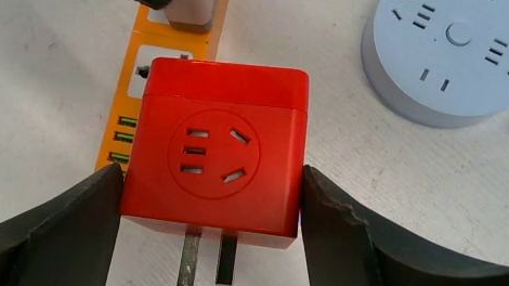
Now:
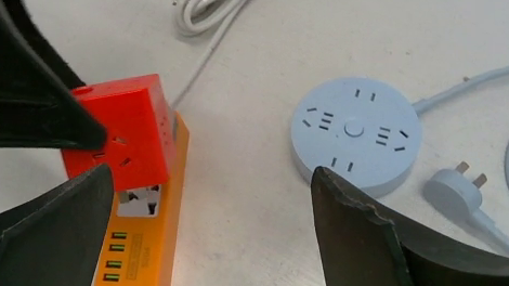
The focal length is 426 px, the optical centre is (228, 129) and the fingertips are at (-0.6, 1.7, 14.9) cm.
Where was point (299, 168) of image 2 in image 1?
[368, 73]
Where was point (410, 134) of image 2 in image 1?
out of view
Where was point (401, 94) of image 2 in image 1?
out of view
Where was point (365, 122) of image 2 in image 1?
[476, 28]
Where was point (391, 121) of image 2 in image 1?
out of view
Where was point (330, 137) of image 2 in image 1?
[426, 39]
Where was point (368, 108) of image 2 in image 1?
[484, 9]
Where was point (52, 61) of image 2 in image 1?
out of view
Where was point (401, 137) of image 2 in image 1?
out of view
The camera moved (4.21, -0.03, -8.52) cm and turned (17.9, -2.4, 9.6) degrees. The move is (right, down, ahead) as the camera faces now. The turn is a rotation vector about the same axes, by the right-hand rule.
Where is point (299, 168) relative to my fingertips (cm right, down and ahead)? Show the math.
In image 1: (368, 73)
Lens distortion: small
With the camera's turn undone = (368, 73) rotated by (-17.9, 2.4, -9.6) degrees = (388, 182)
Shift in x = 388 - 299 = 89 px
Pixels from centre = 388 - 228 = 160 px
Depth = (focal length * move right - pixels from centre * move ahead) / shift = (426 * 4.21 - 160 * (-8.52)) / 89 = (1793.46 - (-1363.2)) / 89 = 3156.66 / 89 = 35.5 cm
Right of the camera = (x - centre x) * depth / focal length = (299 - 228) * 35.5 / 426 = 5.9 cm
Down from the camera = (y - centre y) * depth / focal length = (168 - 129) * 35.5 / 426 = 3.2 cm
Offset = (right, down, depth) - fingertips = (5.9, 3.2, 35.5) - (-0.6, 1.7, 14.9) = (6.5, 1.5, 20.6) cm
Between the fingers? no
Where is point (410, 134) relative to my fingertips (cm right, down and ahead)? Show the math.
In image 1: out of view, so can't triangulate
Depth ≈ 32.4 cm
Right of the camera ≈ 14.0 cm
Down from the camera ≈ 0.4 cm
Offset = (right, down, depth) - fingertips = (14.0, 0.4, 32.4) - (-0.6, 1.7, 14.9) = (14.6, -1.3, 17.5) cm
Between the fingers? no
